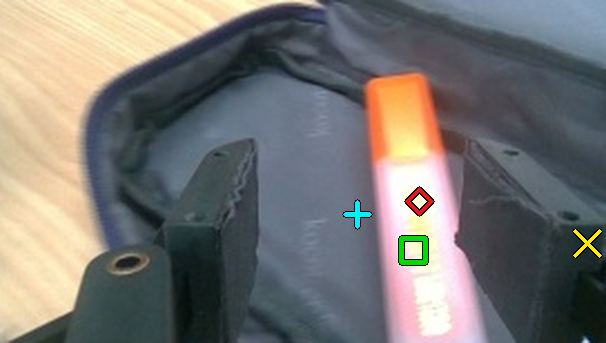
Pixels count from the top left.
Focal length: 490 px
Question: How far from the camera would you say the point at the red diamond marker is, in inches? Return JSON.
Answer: {"value_in": 6.0}

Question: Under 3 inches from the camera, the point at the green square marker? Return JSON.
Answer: {"value": false}

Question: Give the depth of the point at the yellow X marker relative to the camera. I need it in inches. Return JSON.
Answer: {"value_in": 2.7}

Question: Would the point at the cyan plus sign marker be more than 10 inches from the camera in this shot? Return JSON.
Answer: {"value": false}

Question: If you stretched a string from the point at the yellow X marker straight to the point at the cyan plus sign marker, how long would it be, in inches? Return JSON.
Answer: {"value_in": 4.3}

